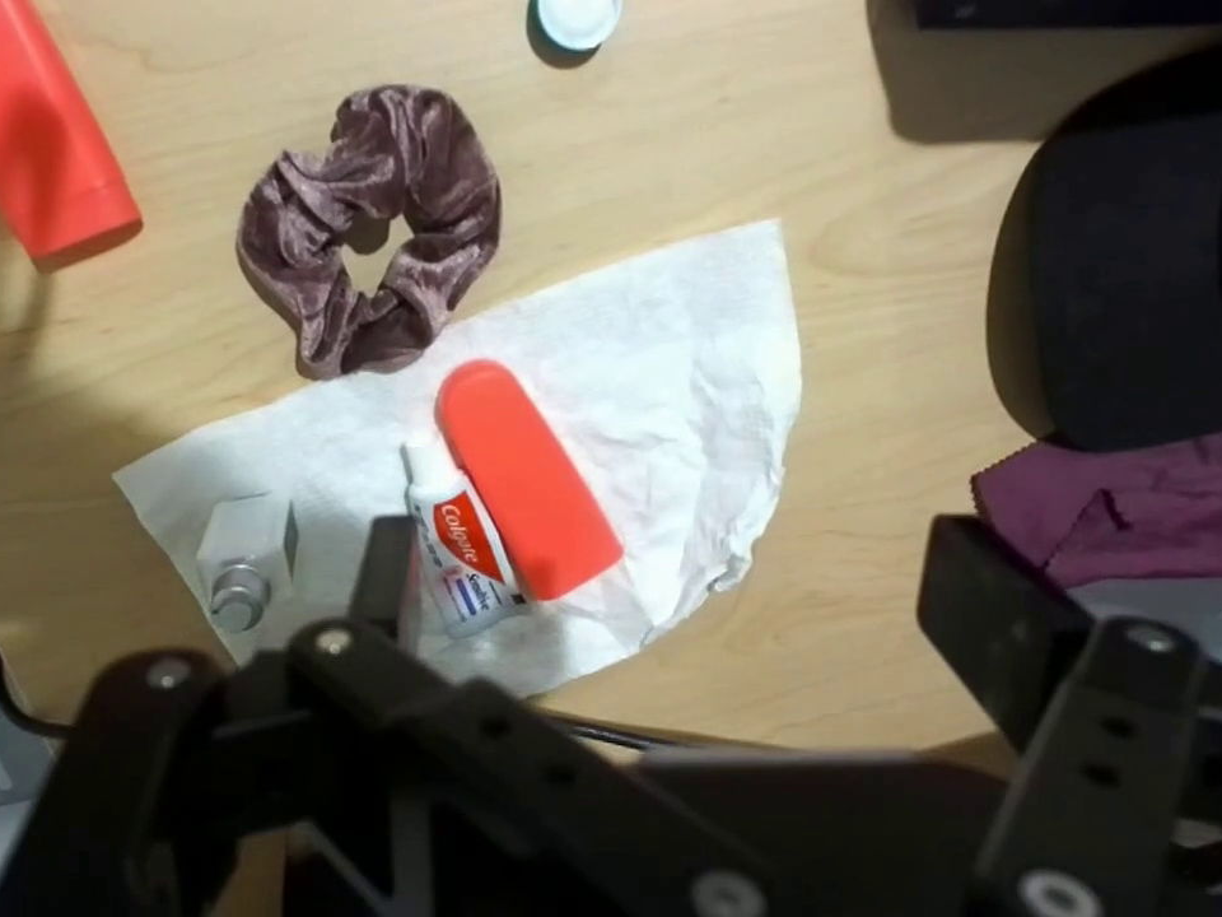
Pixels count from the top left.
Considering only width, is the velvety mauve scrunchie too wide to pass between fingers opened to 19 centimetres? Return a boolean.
false
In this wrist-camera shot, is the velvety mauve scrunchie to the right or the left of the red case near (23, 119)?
right
